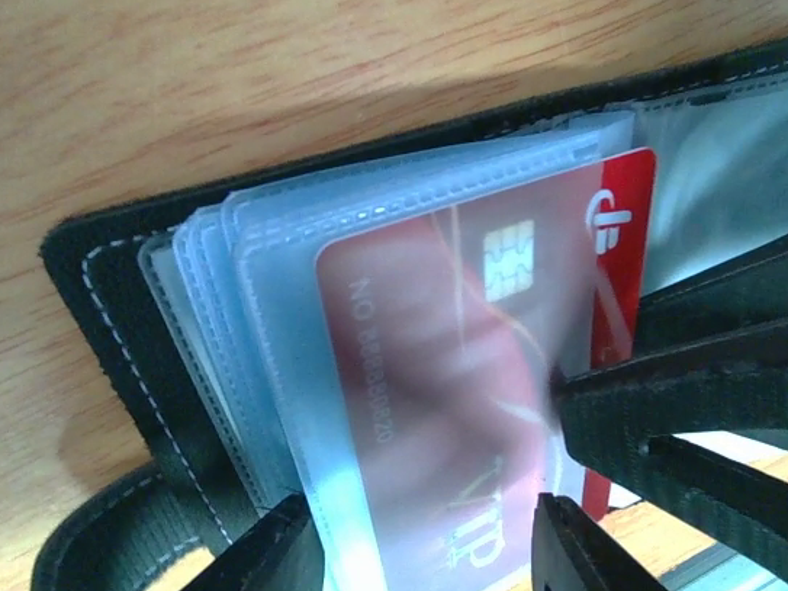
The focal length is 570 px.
The sideways correction needed to align the end effector with the red credit card located at (456,305) is 4 mm to the right.
To face the red credit card located at (456,305) head-on, the arm should shift in its camera frame up.
